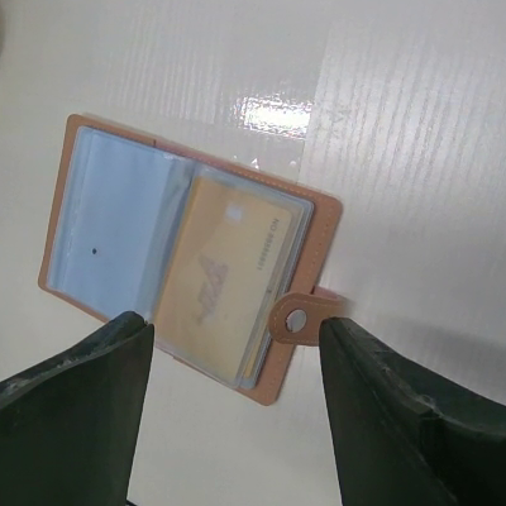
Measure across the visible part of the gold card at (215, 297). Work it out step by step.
Real size: about 9.2 cm
Edge pixels: (194, 365), (249, 192)
Size in the image = sqrt((249 - 194)^2 + (365 - 192)^2) = 182 px
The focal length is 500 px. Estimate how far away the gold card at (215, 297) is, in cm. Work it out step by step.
Depth = focal length * real size / size in the image = 500 * 9.2 / 182 = 25.3 cm
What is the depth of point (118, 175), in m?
0.261
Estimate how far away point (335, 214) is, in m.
0.217
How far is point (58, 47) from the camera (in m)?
0.278
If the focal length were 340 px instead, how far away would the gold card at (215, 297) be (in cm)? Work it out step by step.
Depth = focal length * real size / size in the image = 340 * 9.2 / 182 = 17.2 cm
